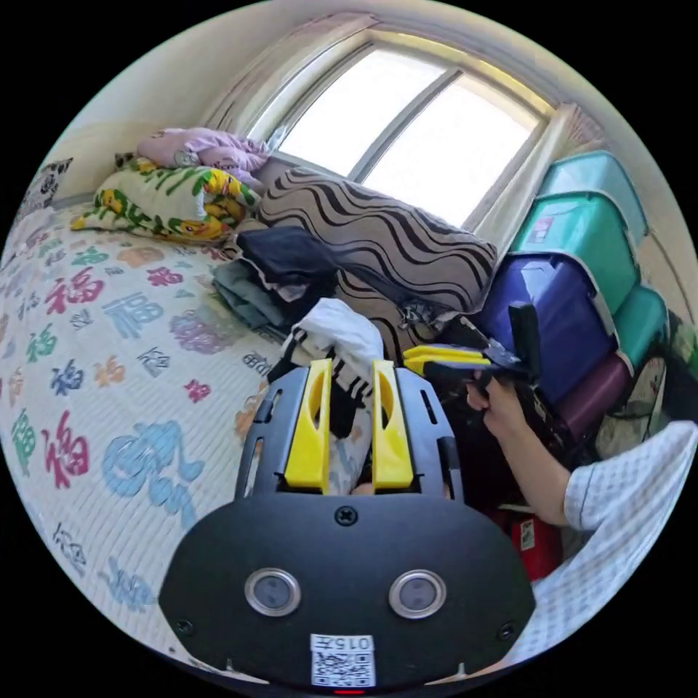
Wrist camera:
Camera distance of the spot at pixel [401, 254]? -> 30.7 in
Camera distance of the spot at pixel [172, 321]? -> 17.0 in
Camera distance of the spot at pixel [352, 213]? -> 30.4 in
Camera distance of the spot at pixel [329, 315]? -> 15.2 in
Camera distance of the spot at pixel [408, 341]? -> 34.8 in
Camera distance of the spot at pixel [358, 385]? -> 15.4 in
